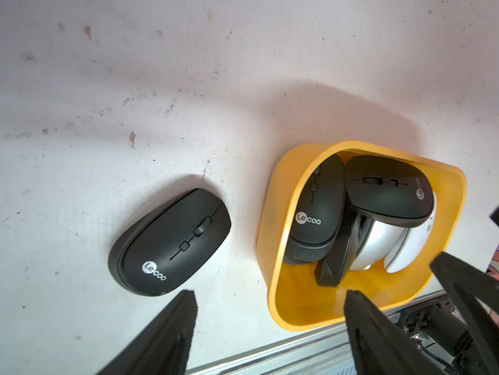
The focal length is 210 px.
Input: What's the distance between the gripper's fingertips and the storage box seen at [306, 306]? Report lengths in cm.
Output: 13.5 cm
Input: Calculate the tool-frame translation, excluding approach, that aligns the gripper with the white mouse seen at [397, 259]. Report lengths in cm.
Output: Right by 15.7 cm and down by 10.3 cm
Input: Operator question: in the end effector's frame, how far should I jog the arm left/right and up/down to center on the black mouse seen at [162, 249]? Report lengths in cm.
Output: Left by 7.9 cm and down by 2.3 cm
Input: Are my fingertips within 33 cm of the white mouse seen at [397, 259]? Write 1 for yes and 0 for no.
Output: 1
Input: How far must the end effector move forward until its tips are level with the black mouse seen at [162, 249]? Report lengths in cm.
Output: 5.7 cm
